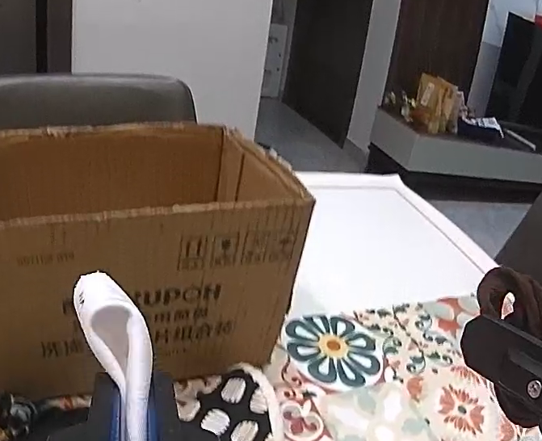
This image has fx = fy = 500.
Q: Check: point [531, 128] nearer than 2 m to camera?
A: No
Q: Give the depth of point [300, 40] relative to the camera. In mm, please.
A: 3519 mm
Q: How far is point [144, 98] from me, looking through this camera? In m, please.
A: 0.689 m
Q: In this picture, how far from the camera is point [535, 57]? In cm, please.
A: 274.2 cm
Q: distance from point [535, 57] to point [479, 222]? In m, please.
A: 1.180 m
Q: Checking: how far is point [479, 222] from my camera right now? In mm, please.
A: 2594 mm
